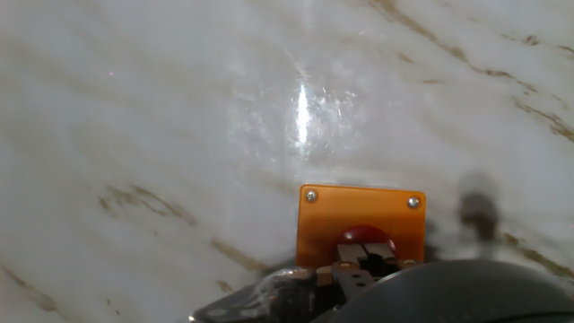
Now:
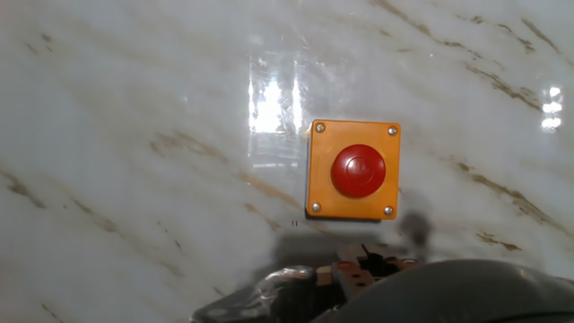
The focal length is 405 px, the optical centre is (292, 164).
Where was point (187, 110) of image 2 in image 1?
[147, 158]
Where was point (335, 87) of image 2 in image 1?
[339, 129]
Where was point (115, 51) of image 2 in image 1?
[58, 82]
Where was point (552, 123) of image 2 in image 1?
out of view
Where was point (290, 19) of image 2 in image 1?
[280, 40]
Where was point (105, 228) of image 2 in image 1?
[42, 306]
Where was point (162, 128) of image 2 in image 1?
[115, 180]
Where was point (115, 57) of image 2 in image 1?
[58, 90]
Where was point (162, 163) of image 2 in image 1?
[114, 225]
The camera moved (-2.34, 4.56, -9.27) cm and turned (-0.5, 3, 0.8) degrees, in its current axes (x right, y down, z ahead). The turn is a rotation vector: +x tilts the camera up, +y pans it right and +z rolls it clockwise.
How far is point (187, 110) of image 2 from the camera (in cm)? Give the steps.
Same point in image 1: (147, 158)
Lens distortion: small
Without the rotation = (147, 158) rotated by (0.5, -3, -0.8) degrees = (122, 157)
Shift in x = 122 − 187 = -65 px
Pixels from centre = 122 − 292 = -170 px
Depth = (focal length × move right − pixels from centre × move ahead) / shift = (405 × (-2.34) − (-170) × (-9.27)) / (-65) = (-947.7 − 1575.9) / (-65) = -2523.6 / (-65) = 38.8 cm
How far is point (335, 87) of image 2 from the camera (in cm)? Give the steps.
Same point in image 1: (339, 129)
Lens distortion: small
Without the rotation = (339, 129) rotated by (0.5, -3, -0.8) degrees = (317, 125)
Shift in y = 125 − 87 = 38 px
Pixels from centre = 125 − 164 = -39 px
Depth = (focal length × move down − pixels from centre × move ahead) / shift = (405 × 4.56 − (-39) × (-9.27)) / 38 = (1846.8 − 361.53) / 38 = 1485.27 / 38 = 39.1 cm
